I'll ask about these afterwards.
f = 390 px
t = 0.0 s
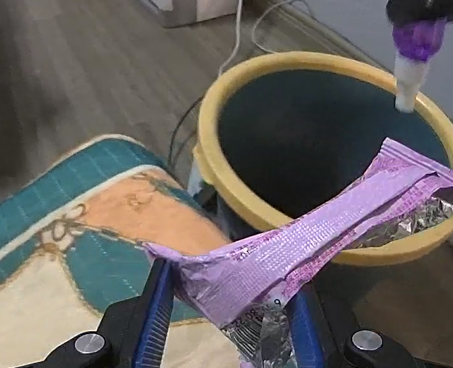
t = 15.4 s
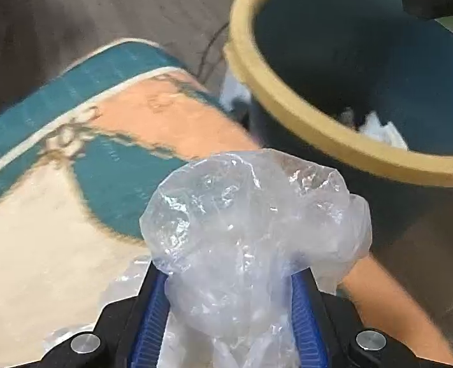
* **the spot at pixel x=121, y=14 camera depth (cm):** 71.1
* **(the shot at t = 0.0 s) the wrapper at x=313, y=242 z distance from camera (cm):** 11.5
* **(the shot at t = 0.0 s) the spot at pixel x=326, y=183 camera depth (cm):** 52.9
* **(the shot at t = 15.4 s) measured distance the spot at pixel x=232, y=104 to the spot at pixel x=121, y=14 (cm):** 37.4
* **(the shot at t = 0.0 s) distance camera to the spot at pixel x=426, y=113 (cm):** 37.2
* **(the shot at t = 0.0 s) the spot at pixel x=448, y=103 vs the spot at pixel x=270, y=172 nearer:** spot at pixel x=270, y=172
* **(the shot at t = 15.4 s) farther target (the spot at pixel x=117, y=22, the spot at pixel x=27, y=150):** spot at pixel x=117, y=22
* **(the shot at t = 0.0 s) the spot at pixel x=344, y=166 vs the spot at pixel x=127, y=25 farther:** spot at pixel x=127, y=25
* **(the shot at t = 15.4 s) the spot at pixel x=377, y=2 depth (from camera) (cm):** 35.5
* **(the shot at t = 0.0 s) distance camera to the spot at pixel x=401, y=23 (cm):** 19.2
